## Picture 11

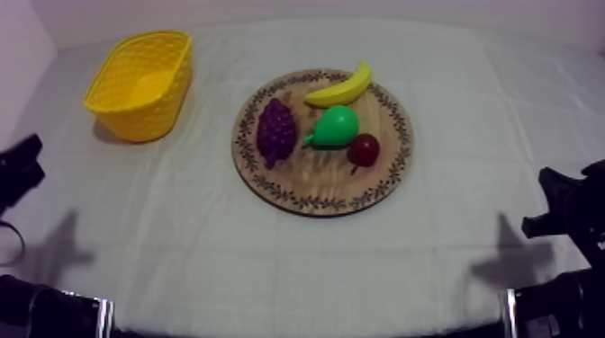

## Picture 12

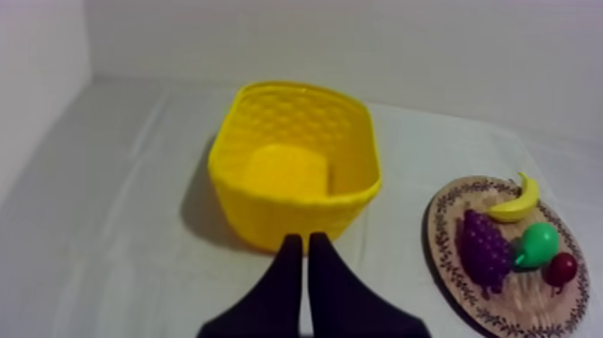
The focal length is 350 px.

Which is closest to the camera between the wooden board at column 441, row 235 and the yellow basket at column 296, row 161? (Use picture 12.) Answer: Of the wooden board at column 441, row 235 and the yellow basket at column 296, row 161, nearest the camera position is the wooden board.
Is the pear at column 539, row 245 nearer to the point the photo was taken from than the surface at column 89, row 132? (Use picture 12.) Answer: yes
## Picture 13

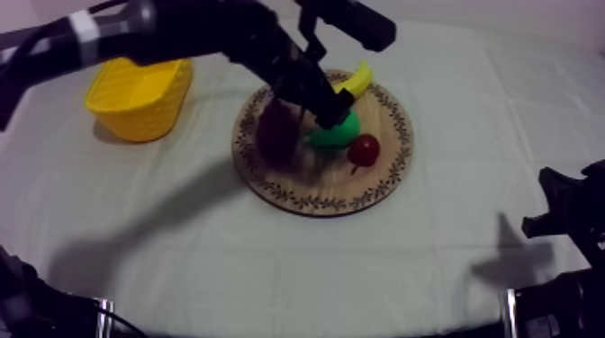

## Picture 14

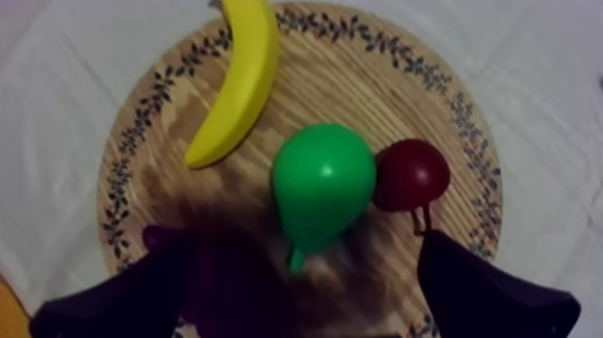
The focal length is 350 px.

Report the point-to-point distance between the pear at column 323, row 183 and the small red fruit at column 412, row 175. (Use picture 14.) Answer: The small red fruit at column 412, row 175 lies at a distance from the pear at column 323, row 183 of about 5.9 centimeters.
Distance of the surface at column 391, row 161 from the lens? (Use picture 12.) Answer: In camera coordinates, the surface at column 391, row 161 has a depth of 59.7 centimeters.
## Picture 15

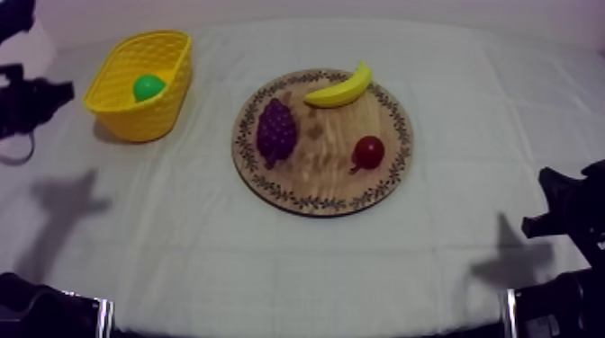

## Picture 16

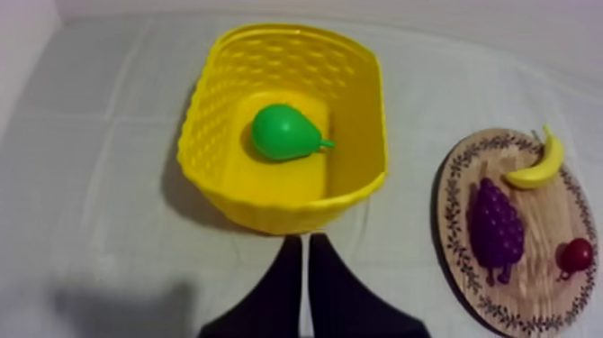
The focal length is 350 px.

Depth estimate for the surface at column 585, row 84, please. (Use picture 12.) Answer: Relative to the camera, the surface at column 585, row 84 sits at a depth of 66.0 centimeters.
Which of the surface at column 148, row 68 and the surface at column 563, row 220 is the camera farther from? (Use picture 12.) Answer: Depth comparison of the surface at column 148, row 68 and the surface at column 563, row 220: the farther is the surface at column 148, row 68.
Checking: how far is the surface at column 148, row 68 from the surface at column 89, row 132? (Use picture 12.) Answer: The surface at column 148, row 68 and the surface at column 89, row 132 sit about 20.4 centimeters from each other.
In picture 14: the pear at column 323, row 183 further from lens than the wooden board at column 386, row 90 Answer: no
